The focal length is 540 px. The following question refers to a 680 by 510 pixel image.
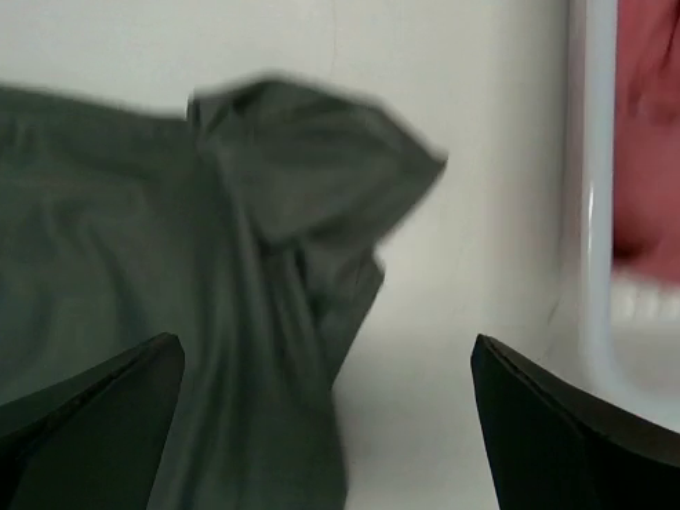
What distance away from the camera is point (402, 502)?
32.7 centimetres

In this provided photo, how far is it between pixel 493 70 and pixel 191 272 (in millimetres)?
225

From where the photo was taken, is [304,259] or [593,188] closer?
[593,188]

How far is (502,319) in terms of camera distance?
33.8cm

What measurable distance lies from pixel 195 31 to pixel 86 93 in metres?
0.07

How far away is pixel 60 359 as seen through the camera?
1.031ft

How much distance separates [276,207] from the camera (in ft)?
1.07

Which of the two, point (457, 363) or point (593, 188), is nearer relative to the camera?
point (593, 188)

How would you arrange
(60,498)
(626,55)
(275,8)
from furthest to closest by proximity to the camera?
(275,8) → (626,55) → (60,498)

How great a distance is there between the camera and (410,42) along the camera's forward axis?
1.124 ft

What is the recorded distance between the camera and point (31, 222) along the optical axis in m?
0.32

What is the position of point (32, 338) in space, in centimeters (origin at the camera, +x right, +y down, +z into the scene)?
(-18.0, 4.9, 31.4)

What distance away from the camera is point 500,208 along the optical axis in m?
0.34

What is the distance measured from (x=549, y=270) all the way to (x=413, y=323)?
94 mm

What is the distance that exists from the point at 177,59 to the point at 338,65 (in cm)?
9.7

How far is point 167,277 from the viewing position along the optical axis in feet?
1.05

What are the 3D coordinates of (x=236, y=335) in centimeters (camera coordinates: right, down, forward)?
(-6.2, 4.8, 32.1)

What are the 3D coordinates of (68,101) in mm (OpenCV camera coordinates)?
(-160, -90, 325)

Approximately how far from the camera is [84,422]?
0.09 m

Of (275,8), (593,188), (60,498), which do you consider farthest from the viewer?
(275,8)

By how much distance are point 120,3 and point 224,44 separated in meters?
0.07

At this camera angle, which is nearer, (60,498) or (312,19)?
(60,498)

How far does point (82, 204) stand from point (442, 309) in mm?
226
